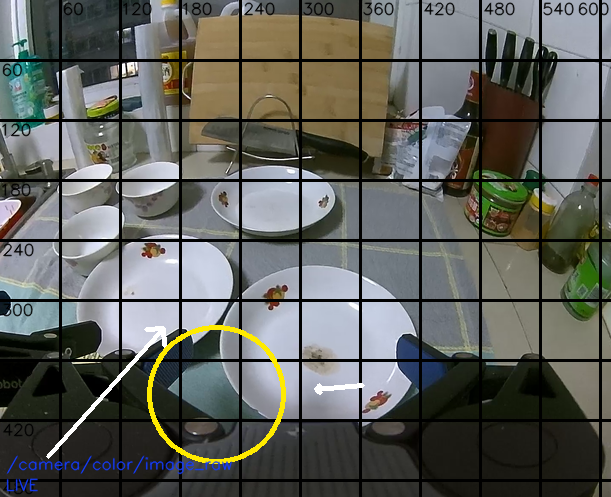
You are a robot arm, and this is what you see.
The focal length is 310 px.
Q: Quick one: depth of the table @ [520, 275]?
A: 40.5 cm
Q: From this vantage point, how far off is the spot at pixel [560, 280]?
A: 40.1 cm
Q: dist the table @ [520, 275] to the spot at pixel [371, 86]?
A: 39.6 cm
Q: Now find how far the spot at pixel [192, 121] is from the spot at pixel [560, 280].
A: 70.7 cm
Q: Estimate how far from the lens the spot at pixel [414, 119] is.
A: 54.1 cm
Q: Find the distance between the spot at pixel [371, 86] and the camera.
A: 49.8 cm
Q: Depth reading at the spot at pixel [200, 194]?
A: 50.9 cm
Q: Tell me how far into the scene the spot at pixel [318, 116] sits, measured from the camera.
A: 52.2 cm
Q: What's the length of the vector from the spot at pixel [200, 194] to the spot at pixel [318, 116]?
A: 24.3 cm
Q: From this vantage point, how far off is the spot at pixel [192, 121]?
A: 52.9 cm
